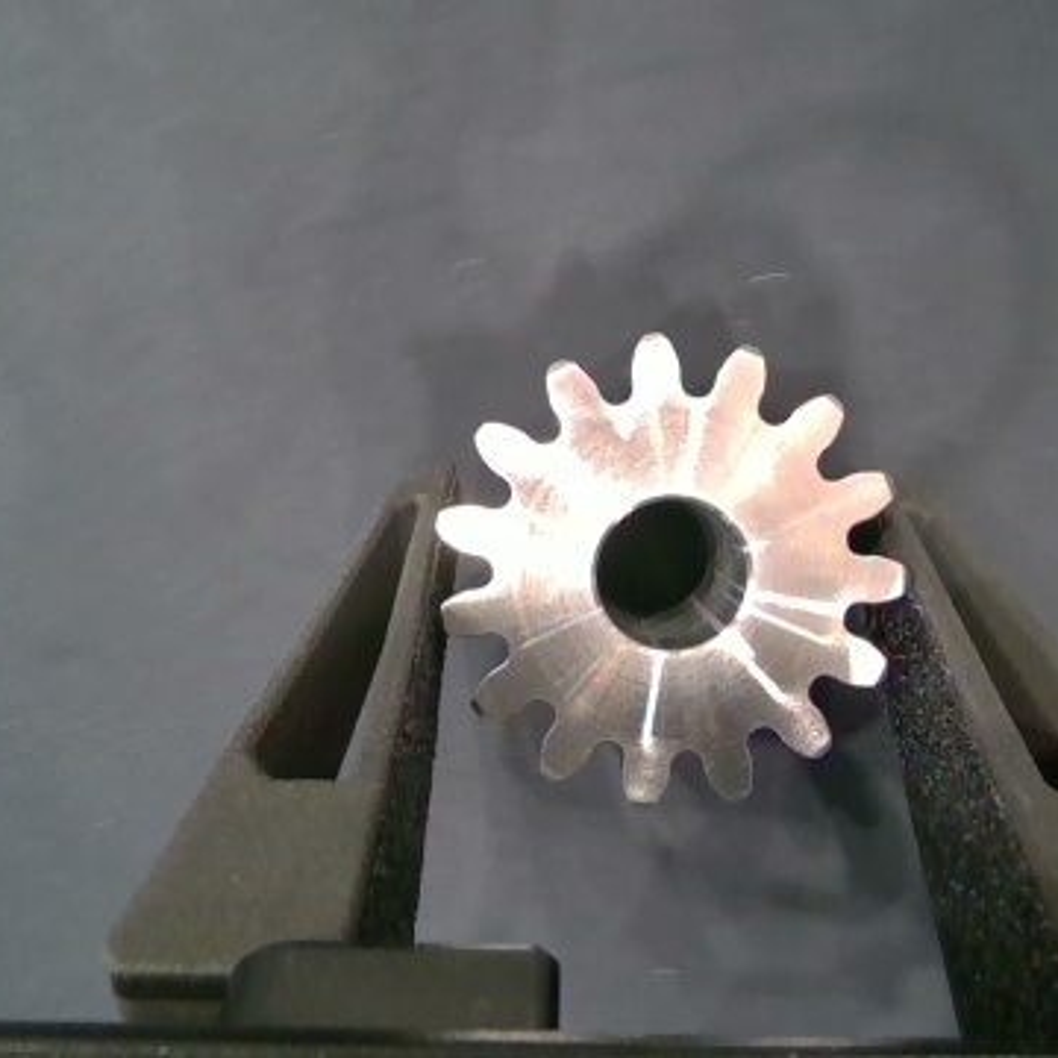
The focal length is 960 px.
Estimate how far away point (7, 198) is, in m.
0.127
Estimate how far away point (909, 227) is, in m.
0.127
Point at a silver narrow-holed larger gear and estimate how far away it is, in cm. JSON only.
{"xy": [653, 630], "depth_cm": 10.5}
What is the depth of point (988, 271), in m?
0.128
